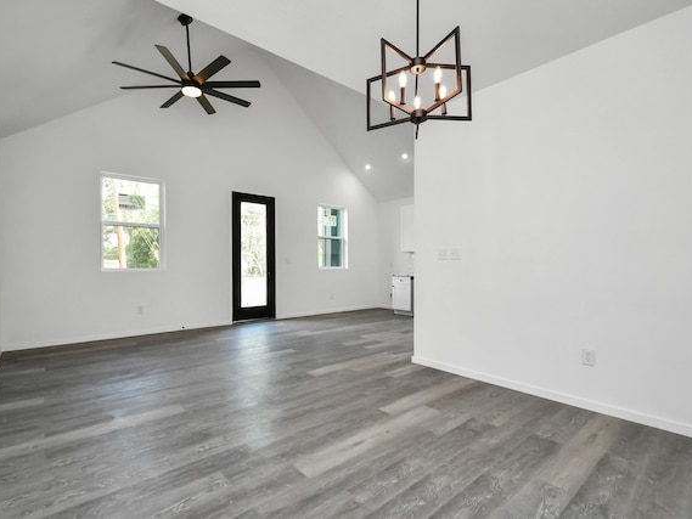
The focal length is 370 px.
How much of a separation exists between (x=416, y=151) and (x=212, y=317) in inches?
165

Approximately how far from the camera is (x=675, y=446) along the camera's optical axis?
2.23 meters

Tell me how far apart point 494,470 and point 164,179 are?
552 centimetres

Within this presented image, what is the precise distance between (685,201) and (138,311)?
19.6 ft

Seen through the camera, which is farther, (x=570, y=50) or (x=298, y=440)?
(x=570, y=50)

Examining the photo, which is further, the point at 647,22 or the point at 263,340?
the point at 263,340

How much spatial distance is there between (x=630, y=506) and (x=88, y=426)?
3.03m

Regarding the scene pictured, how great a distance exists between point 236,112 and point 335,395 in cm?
524

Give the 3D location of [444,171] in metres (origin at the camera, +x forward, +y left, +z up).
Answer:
(3.65, -0.95, 0.85)

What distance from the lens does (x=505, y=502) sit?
66.0 inches

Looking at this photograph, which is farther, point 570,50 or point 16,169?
point 16,169

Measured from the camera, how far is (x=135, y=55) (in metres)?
3.74

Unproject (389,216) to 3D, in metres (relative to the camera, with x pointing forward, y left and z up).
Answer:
(8.65, -1.00, 0.98)

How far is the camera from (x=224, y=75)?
600 cm

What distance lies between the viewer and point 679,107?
2.42m

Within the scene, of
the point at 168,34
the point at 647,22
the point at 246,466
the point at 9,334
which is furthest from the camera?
the point at 9,334

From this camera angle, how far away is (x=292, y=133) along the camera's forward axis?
23.5 ft

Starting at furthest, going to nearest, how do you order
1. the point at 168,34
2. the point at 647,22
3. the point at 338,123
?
the point at 338,123
the point at 168,34
the point at 647,22

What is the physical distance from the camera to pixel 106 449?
210 centimetres

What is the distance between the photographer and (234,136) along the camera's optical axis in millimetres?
6330

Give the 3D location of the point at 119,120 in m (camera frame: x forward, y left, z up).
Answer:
(5.12, 3.17, 1.94)

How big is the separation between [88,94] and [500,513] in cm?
541

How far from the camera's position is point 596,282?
108 inches
